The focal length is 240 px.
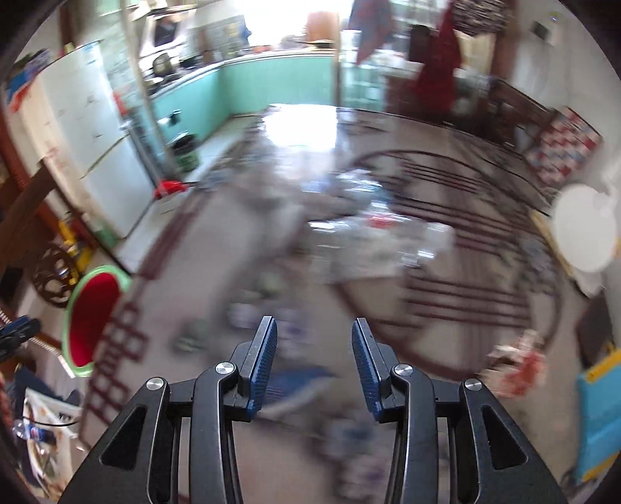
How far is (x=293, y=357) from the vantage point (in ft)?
0.70

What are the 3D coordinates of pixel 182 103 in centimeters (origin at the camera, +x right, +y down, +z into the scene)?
(-116.3, -144.0, 158.0)

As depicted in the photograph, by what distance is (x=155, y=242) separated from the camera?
1.013 ft

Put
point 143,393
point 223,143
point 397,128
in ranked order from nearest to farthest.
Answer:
point 143,393, point 397,128, point 223,143

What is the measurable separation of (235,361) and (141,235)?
1.76m

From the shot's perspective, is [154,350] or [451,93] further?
[451,93]

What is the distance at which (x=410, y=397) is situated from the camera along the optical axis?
6.3 cm

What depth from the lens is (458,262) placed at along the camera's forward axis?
0.27 m

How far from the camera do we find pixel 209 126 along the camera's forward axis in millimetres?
2104

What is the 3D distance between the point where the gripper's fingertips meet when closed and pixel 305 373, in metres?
0.10

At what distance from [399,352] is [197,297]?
22.8 centimetres

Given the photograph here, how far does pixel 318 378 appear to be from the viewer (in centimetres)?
20.1

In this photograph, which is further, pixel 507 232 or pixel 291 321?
pixel 507 232

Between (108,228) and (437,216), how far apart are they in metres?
1.90

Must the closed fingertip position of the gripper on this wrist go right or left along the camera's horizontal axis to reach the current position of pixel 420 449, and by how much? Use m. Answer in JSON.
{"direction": "right", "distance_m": 0.027}

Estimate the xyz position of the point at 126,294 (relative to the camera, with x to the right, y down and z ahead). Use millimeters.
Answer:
(-255, 45, 258)

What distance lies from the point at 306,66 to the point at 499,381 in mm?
2698

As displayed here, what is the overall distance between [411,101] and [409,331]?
42.13 inches

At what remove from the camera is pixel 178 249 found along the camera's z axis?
296mm

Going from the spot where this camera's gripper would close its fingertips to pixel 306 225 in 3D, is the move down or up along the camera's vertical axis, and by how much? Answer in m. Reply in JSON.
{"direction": "up", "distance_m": 0.083}

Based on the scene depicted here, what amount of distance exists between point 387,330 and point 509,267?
22.0 centimetres

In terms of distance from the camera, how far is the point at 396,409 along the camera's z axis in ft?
0.21

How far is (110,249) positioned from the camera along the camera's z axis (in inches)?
51.91

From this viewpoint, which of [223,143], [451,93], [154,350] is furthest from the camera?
[223,143]

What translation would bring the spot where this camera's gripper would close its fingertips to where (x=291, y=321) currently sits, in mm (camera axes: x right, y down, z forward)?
(-20, 23, 106)

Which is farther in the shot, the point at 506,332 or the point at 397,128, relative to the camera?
the point at 397,128

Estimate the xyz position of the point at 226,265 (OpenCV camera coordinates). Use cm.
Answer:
(-10.2, 0.4, 27.7)
